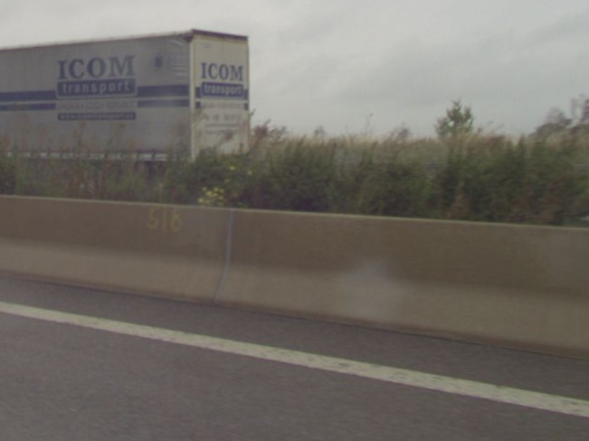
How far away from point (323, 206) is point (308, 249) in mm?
1065

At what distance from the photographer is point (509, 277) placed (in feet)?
22.0

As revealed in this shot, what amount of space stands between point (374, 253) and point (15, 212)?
390 centimetres

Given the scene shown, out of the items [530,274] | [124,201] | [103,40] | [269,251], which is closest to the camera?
[530,274]

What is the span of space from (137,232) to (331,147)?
1940 mm

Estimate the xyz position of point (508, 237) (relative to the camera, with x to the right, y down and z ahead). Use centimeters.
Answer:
(141, 9, 678)

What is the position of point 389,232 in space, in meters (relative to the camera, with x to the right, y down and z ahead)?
(0.67, 0.07, 7.12)

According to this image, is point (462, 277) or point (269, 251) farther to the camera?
point (269, 251)

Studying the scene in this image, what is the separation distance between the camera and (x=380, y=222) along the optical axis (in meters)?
7.18

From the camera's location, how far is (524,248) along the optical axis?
22.1 ft

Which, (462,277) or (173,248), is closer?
(462,277)

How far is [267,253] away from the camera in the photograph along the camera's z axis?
7625 millimetres

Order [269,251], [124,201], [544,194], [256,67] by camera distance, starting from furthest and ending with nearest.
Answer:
[256,67] → [124,201] → [269,251] → [544,194]

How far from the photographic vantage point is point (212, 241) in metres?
7.89

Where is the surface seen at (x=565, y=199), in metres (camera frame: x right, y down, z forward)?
(1.90, -0.17, 7.22)

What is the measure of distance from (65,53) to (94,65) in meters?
1.05

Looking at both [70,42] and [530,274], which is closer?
[530,274]

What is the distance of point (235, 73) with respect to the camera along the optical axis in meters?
20.6

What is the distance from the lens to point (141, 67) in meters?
21.8

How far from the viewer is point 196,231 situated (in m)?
8.01

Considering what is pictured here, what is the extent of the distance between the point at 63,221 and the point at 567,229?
452 centimetres

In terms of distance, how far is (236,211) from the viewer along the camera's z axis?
7.78m

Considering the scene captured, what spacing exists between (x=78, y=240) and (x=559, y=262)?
14.0 feet
